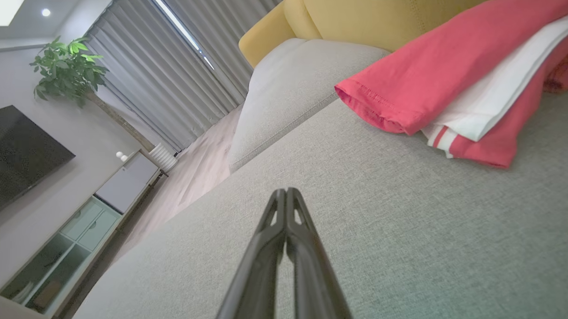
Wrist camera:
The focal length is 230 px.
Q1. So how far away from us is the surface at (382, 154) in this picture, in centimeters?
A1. 22.9

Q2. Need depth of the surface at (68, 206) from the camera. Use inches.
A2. 84.0

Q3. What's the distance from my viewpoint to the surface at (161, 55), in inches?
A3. 134.8

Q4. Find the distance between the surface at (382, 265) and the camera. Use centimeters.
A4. 15.4

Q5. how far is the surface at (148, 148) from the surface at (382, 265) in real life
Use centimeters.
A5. 374.0

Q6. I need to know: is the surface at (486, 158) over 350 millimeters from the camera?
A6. No

